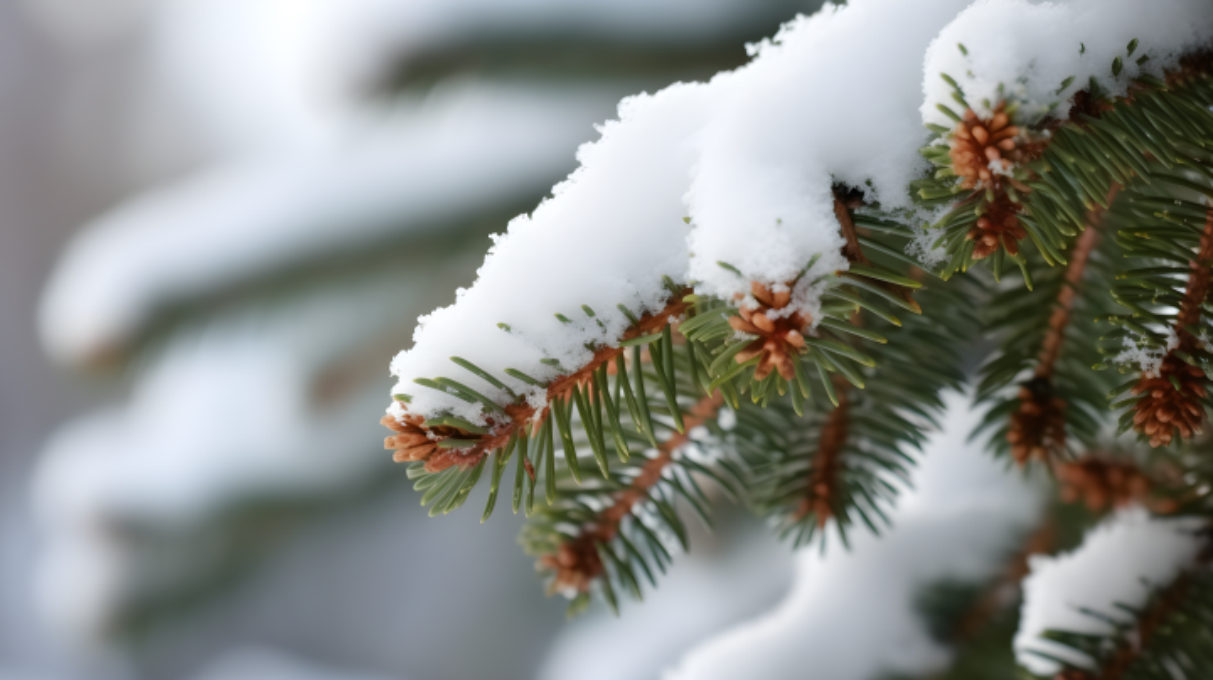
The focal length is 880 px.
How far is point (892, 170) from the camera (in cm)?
15.5
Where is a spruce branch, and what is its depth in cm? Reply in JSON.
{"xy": [609, 522], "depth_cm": 22.4}
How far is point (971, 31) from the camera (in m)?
0.144
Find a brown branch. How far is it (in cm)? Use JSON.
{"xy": [1040, 393], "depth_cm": 22.0}
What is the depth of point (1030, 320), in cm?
22.3
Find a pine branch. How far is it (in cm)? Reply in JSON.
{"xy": [1042, 355], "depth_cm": 21.7}
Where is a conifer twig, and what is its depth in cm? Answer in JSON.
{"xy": [622, 505], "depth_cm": 22.3}
